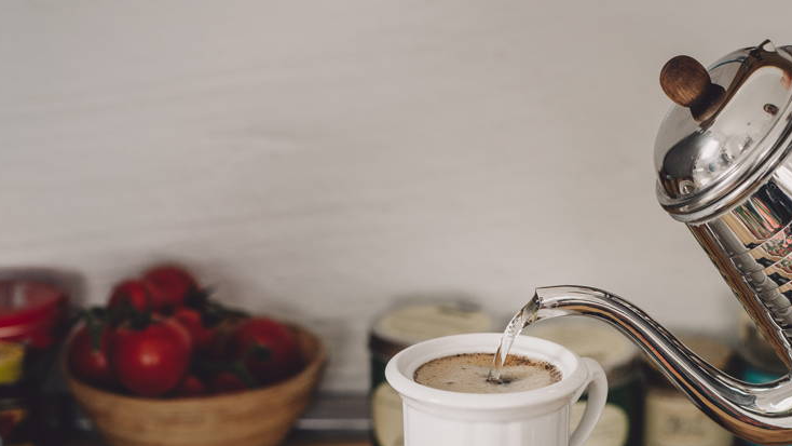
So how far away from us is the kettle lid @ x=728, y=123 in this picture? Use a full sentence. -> In camera coordinates, the kettle lid @ x=728, y=123 has a depth of 84.4 cm.
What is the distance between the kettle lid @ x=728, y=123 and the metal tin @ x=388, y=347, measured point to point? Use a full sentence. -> Taking depth into account, the kettle lid @ x=728, y=123 and the metal tin @ x=388, y=347 are 41.4 cm apart.
